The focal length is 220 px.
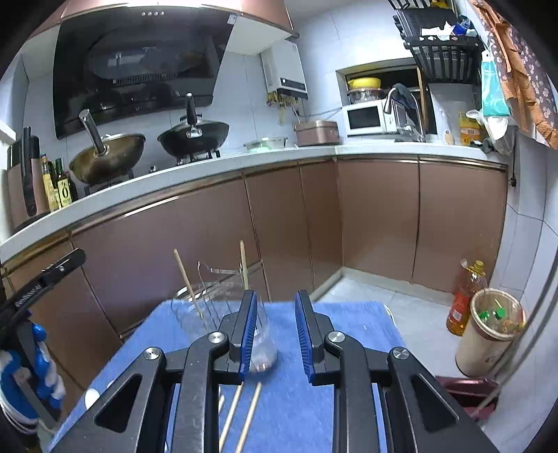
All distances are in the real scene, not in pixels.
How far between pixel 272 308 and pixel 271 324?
0.051 meters

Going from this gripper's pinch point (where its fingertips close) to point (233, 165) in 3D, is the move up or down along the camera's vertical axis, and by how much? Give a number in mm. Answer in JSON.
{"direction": "up", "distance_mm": 281}

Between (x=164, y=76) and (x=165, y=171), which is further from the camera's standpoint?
(x=164, y=76)

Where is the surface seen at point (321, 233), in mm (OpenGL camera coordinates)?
(232, 45, -1066)

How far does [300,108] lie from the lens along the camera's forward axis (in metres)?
1.557

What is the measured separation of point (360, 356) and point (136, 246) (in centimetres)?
57.6

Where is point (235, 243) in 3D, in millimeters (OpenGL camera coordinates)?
(-135, 0, -711)

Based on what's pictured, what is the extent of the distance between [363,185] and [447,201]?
43.9 cm

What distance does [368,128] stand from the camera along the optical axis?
4.204ft

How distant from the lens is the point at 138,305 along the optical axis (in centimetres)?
50.1

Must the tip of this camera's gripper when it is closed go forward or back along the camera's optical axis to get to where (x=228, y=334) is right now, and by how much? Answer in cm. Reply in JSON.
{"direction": "back", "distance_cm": 4.6}

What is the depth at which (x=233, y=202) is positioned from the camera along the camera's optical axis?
26.64 inches

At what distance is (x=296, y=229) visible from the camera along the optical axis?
91.8 centimetres

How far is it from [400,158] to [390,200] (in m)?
0.219

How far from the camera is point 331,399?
243 millimetres

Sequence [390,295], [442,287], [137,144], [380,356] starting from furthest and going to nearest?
[390,295], [442,287], [137,144], [380,356]

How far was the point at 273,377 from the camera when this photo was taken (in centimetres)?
29.8

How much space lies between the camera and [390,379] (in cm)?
6.1

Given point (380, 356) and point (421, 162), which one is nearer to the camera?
point (380, 356)

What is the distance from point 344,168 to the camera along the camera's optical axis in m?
1.042

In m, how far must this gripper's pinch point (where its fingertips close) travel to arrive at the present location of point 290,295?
0.871

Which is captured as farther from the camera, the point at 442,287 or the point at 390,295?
the point at 390,295

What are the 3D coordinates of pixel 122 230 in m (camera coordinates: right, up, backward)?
(-0.391, 0.031, -0.447)

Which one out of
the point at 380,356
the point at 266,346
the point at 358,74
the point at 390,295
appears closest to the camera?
the point at 380,356

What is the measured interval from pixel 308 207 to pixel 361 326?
0.669 metres

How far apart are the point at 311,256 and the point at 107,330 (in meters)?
0.907

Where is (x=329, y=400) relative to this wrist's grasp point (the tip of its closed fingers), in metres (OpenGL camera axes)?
(0.077, -0.191, -0.112)
